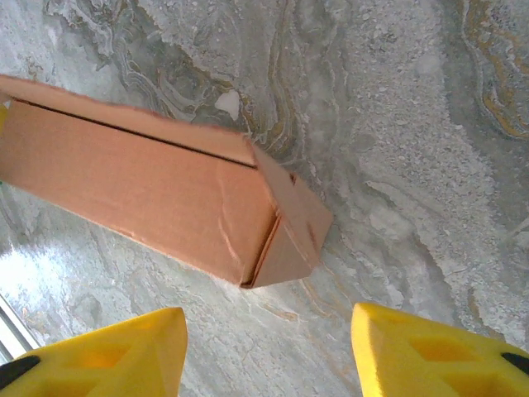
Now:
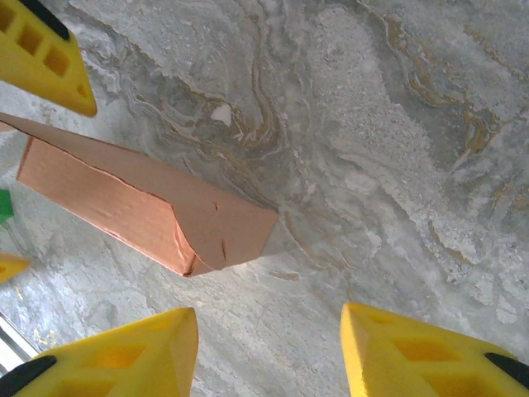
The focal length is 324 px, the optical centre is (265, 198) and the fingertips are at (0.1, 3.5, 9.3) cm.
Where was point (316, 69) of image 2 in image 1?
[356, 60]
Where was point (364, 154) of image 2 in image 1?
[400, 186]
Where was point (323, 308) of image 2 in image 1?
[320, 359]
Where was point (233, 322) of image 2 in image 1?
[219, 349]
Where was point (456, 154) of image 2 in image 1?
[527, 209]
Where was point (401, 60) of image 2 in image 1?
[477, 62]
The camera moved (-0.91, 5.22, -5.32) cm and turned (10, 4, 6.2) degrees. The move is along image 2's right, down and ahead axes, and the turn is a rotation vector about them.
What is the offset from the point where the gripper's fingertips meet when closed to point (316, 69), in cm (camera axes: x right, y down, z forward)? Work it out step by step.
In image 1: (356, 60)
Lens distortion: small
Corrected for the turn = (356, 60) rotated by (-10, -4, -6.2) degrees = (316, 117)
Shift in y = 117 - 69 = 48 px
Pixels from centre = 117 - 198 = -81 px
Depth = (focal length * move down - pixels from centre * move ahead) / shift = (324 * 5.22 - (-81) * (-5.32)) / 48 = (1691.28 - 430.92) / 48 = 1260.36 / 48 = 26.3 cm
Right of the camera = (x - centre x) * depth / focal length = (316 - 265) * 26.3 / 324 = 4.1 cm
Down from the camera = (y - centre y) * depth / focal length = (69 - 198) * 26.3 / 324 = -10.5 cm
Offset = (right, down, depth) - fingertips = (4.1, -10.5, 26.3) - (0.1, 3.5, 9.3) = (4.0, -14.0, 17.0) cm
Between the fingers? no
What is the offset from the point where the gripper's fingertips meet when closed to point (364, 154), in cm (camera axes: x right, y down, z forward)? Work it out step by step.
In image 1: (400, 186)
Lens distortion: small
Corrected for the turn = (400, 186) rotated by (-10, -4, -6.2) degrees = (376, 229)
Shift in y = 229 - 154 = 75 px
Pixels from centre = 229 - 198 = 31 px
Depth = (focal length * move down - pixels from centre * move ahead) / shift = (324 * 5.22 - 31 * (-5.32)) / 75 = (1691.28 - (-164.92)) / 75 = 1856.2 / 75 = 24.7 cm
Right of the camera = (x - centre x) * depth / focal length = (364 - 265) * 24.7 / 324 = 7.5 cm
Down from the camera = (y - centre y) * depth / focal length = (154 - 198) * 24.7 / 324 = -3.4 cm
Offset = (right, down, depth) - fingertips = (7.5, -3.4, 24.7) - (0.1, 3.5, 9.3) = (7.4, -6.9, 15.4) cm
Between the fingers? no
